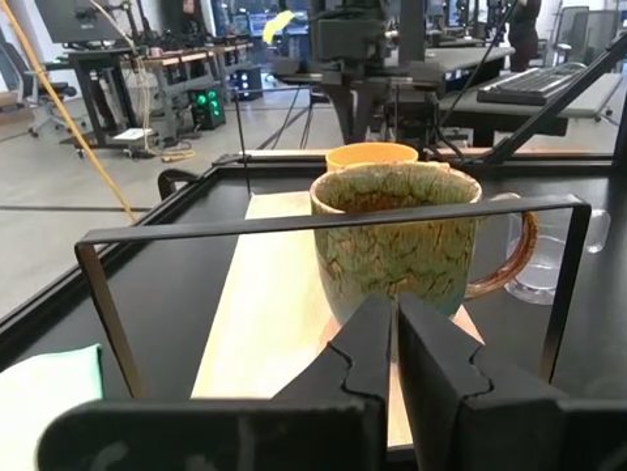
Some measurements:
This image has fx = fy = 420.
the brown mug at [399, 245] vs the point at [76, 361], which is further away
point at [76, 361]

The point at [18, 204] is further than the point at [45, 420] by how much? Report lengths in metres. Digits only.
3.18

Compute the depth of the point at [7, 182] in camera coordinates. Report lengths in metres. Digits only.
4.03

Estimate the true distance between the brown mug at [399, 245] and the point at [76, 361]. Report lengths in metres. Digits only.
0.31

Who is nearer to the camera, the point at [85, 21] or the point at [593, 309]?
point at [593, 309]

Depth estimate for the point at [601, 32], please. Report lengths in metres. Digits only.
3.81

